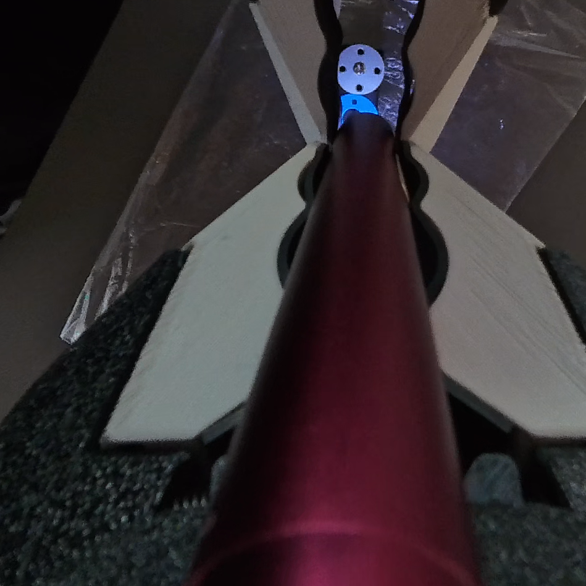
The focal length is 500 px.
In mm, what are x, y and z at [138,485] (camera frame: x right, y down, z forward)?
(-17, 21, 67)

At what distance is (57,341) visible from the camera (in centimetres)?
32.4

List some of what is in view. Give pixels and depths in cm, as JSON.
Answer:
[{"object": "red screwdriver", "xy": [341, 506], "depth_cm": 4.5}]

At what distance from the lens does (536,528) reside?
5.3 centimetres

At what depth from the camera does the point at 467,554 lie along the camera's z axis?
0.165 feet

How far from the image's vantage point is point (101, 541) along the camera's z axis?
0.063 m

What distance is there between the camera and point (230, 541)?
0.152 ft

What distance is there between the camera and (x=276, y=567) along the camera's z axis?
0.042 metres

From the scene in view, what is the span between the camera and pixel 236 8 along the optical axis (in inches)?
9.14

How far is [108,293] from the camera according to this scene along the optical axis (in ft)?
1.001
